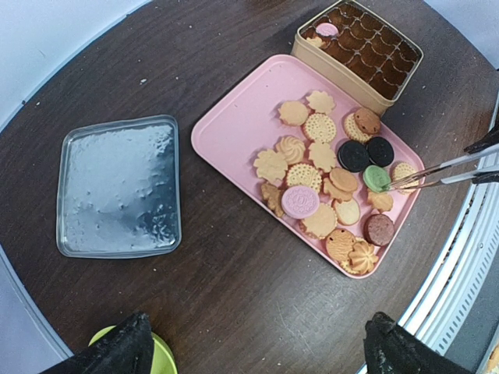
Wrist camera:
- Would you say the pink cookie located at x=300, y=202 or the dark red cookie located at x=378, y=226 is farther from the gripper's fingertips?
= dark red cookie
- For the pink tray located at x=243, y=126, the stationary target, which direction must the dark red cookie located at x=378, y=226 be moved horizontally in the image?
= left
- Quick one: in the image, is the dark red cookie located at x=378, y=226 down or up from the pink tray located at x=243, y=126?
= down
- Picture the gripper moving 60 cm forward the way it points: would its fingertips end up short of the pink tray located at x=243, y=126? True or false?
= false
